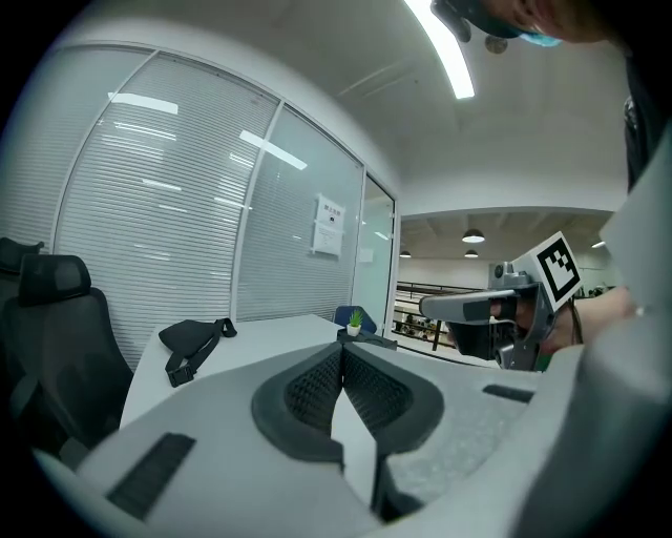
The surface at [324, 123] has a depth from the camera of 1.174 metres.
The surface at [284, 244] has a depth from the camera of 1.022 metres.
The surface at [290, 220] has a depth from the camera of 1.043 metres.
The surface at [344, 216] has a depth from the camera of 1.439 metres.
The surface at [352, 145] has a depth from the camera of 1.466 metres.
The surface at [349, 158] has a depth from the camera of 1.450 metres.
